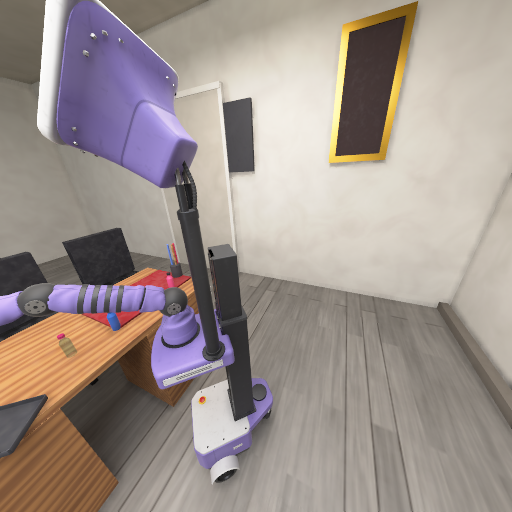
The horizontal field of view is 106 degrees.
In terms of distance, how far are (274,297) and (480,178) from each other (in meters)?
2.301

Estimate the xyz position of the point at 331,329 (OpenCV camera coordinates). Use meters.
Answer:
(0.794, 0.773, 1.996)

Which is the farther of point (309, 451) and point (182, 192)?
point (309, 451)

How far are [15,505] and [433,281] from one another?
326.6 cm

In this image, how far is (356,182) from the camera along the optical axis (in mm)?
2058

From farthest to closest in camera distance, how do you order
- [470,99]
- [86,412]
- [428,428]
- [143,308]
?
[470,99], [86,412], [428,428], [143,308]

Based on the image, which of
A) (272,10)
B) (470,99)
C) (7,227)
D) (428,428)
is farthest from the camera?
(7,227)

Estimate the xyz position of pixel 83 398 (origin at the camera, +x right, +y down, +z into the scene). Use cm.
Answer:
(-134.1, 110.8, 147.4)

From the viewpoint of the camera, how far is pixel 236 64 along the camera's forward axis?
2080 millimetres

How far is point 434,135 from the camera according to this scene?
5.532ft

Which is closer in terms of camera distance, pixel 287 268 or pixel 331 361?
pixel 331 361

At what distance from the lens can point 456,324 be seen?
1.870 metres

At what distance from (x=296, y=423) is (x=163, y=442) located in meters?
0.867

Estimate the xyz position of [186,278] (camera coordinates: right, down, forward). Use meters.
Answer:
(-0.577, 0.187, 1.576)

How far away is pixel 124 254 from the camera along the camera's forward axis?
2.098 m

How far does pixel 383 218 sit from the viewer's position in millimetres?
2087

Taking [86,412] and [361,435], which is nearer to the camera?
[361,435]

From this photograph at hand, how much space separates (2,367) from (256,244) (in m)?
2.426

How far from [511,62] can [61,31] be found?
2.654m

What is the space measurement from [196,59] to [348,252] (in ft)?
9.602

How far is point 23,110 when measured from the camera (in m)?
3.455

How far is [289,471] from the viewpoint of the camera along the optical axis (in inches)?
42.17

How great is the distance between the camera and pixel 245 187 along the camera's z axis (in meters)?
2.594
